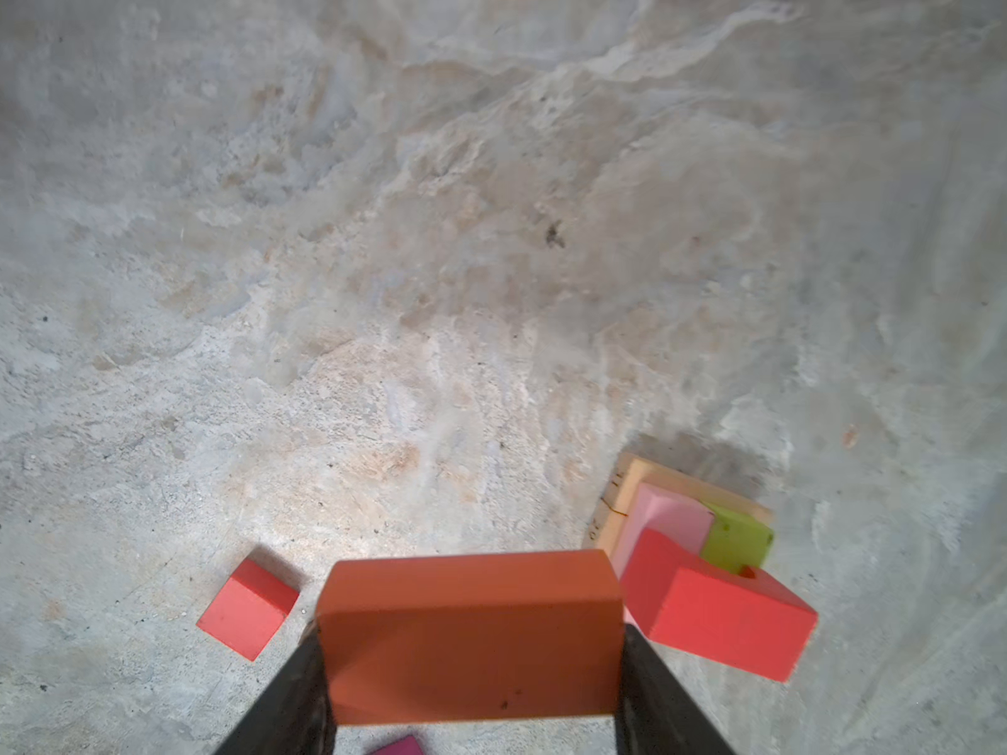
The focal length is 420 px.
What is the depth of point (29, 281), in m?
0.174
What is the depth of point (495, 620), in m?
0.082
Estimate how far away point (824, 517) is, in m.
0.219
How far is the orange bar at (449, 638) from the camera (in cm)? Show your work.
Physical span ≈ 5.9 cm
Opposite edges: (322, 644), (623, 630)
Span in pixels = √((623 − 322)² + (644 − 630)²) = 301 px
Distance = focal length × physical span / span in pixels = 420 × 5.9 / 301 = 8.2 cm
